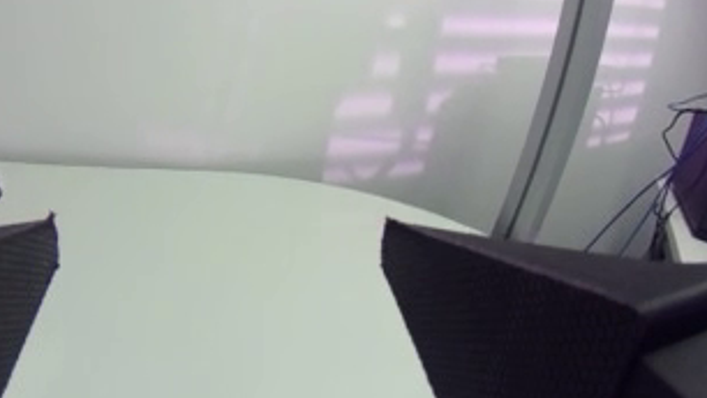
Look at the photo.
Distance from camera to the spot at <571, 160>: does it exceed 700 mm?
yes
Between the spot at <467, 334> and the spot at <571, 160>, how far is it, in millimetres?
~1166 mm
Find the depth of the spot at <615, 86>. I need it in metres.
~1.088 m
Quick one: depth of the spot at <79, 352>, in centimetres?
~42.5 cm
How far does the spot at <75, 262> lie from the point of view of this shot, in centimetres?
~52.4 cm
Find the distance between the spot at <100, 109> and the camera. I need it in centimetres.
~68.5 cm
